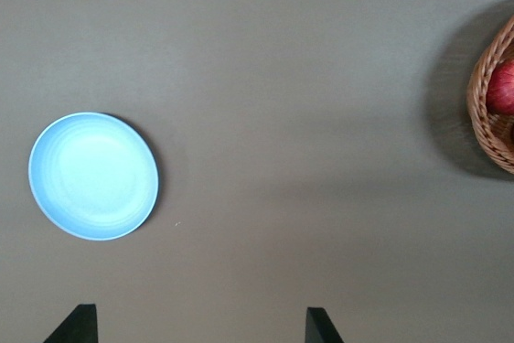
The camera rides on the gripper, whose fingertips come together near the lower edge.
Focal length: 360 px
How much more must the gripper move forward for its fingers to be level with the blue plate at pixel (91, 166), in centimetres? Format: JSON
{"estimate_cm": 39.5}
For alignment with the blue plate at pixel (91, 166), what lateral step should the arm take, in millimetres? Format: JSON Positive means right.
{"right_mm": -197}
